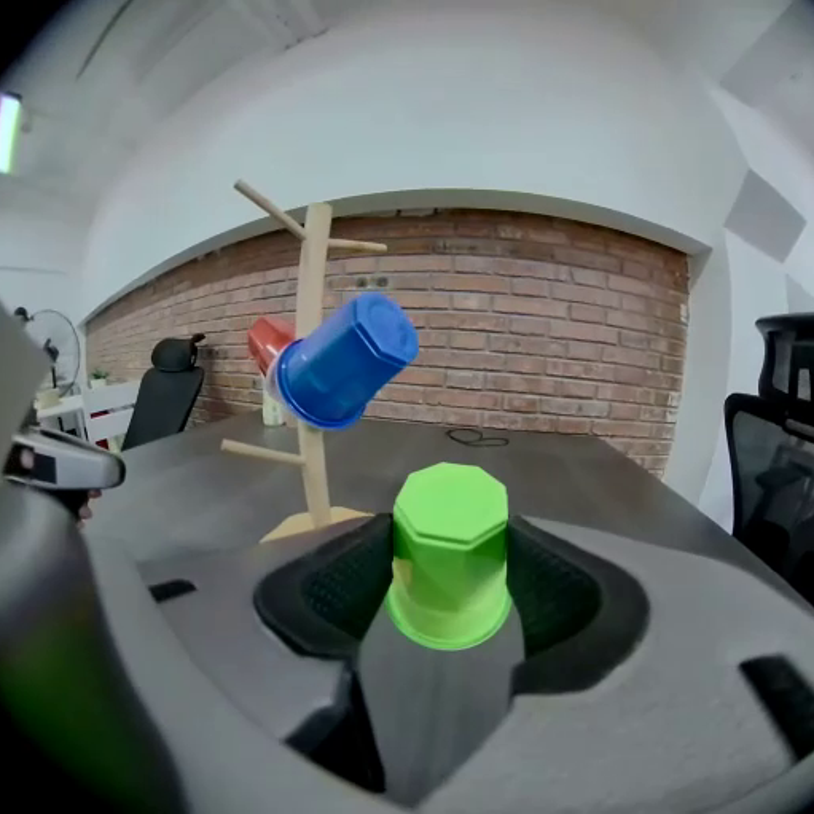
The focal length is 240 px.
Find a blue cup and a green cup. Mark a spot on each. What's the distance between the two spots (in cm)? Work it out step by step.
Blue cup: at (328, 373), depth ≈ 12.6 cm
Green cup: at (450, 599), depth ≈ 9.8 cm
Difference in the image plane ≈ 13.2 cm
Depth difference = 12.6 - 9.8 = 2.8 cm
Total distance = sqrt(difference in the image plane^2 + depth difference^2) = sqrt(13.2^2 + 2.8^2) = 13.5 cm
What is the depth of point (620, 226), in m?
0.538
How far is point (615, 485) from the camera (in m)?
0.403
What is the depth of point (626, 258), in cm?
60.7
